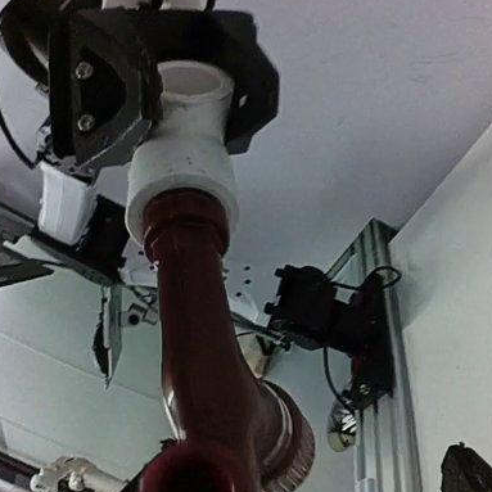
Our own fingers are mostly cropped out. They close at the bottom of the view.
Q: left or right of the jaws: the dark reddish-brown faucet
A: left
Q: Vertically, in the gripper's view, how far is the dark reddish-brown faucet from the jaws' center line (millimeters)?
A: up 18 mm
